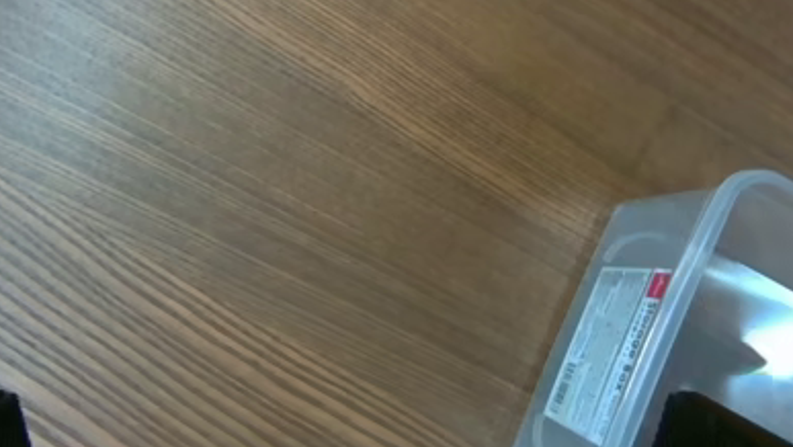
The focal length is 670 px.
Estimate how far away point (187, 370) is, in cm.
32.4
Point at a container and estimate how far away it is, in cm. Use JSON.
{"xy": [759, 300], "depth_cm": 37.8}
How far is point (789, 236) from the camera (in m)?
0.324
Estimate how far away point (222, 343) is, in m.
0.328
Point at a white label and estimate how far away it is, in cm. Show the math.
Location: (613, 331)
Opposite edges: (572, 430), (636, 270)
Apparent size = √((636 - 572)² + (430 - 270)²) = 172 px
Actual size ≈ 7.8 cm
Depth = focal length × actual size / apparent size = 670 × 7.8 / 172 = 30.4 cm
